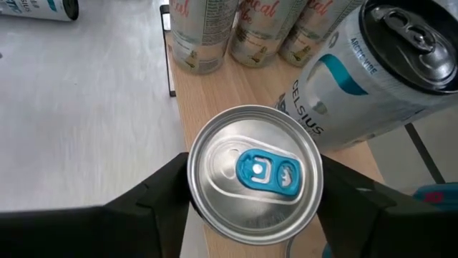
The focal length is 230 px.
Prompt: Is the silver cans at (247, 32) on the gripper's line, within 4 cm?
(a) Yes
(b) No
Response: b

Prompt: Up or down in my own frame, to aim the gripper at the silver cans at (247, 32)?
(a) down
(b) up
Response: b

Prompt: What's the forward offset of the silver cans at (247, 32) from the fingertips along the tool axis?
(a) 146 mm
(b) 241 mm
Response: a

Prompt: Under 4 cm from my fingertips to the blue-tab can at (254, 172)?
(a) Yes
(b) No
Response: a

